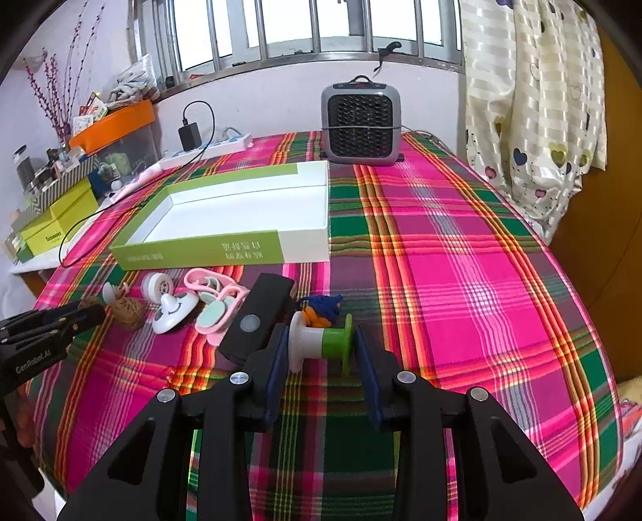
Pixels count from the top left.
Question: how far is the spot at pixel 512,341 from the spool at 321,344 in real life
A: 13.9 cm
B: 28.7 cm
Answer: A

Question: what's the real distance the spot at pixel 147,120 to the spot at pixel 156,376
A: 71.0 cm
B: 259.0 cm
C: 135.6 cm
Answer: A

Question: Tell me the distance from the camera to the spool at 321,344.
A: 35.6 cm
B: 20.2 cm
C: 11.4 cm
Answer: C

Question: In this picture, how far from the camera is the spot at pixel 512,341?
A: 13.1 cm
B: 39.3 cm
C: 22.7 cm
D: 7.5 cm
Answer: A

Question: Which of the two, the spot at pixel 320,357 or the spot at pixel 147,120, is further from the camera?
A: the spot at pixel 320,357
B: the spot at pixel 147,120
Answer: B

Question: Work out how far the spot at pixel 320,357 is from the spot at pixel 372,282.
A: 8.5 cm
B: 5.5 cm
Answer: A

